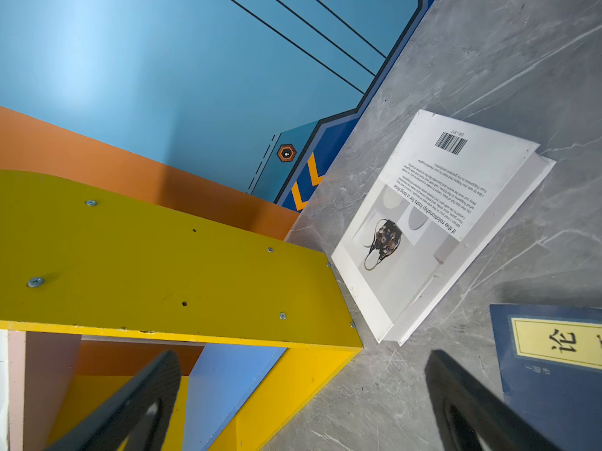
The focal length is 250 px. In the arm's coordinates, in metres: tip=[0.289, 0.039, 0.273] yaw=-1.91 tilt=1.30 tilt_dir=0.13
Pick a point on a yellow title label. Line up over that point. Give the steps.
Yellow title label: at (571, 346)
Going straight down, the gripper lands at: (558, 375)
Gap right in the picture ≈ 0.017 m
Gap up in the picture ≈ 0.018 m
Picture right, in the arm's axes = (cos(yaw), sin(yaw)) = (cos(-1.91), sin(-1.91)) = (-0.333, -0.943)
Picture up, in the arm's axes = (-sin(yaw), cos(yaw)) = (0.943, -0.333)
Move = gap right * picture right + gap up * picture up = 0.017 * (-0.333, -0.943) + 0.018 * (0.943, -0.333) = (0.011, -0.022) m
New position = tip + move = (0.289, 0.039) + (0.011, -0.022) = (0.300, 0.017) m
Length of the move = sqrt(0.011^2 + (-0.022)^2) = 0.025 m
Lined up before the move (within 0.02 m)? 0.025 >= 0.02, so no
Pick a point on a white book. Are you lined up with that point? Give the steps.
White book: at (461, 173)
Going straight down, the gripper lands at: (558, 375)
Gap right in the picture ≈ 0.004 m
Gap up in the picture ≈ 0.186 m
Picture right, in the arm's axes = (cos(yaw), sin(yaw)) = (cos(-1.91), sin(-1.91)) = (-0.333, -0.943)
Picture up, in the arm's axes = (-sin(yaw), cos(yaw)) = (0.943, -0.333)
Move = gap right * picture right + gap up * picture up = 0.004 * (-0.333, -0.943) + 0.186 * (0.943, -0.333) = (0.174, -0.066) m
New position = tip + move = (0.289, 0.039) + (0.174, -0.066) = (0.463, -0.027) m
Length of the move = sqrt(0.174^2 + (-0.066)^2) = 0.186 m
Lined up (within 0.02 m)? 0.186 >= 0.02, so no
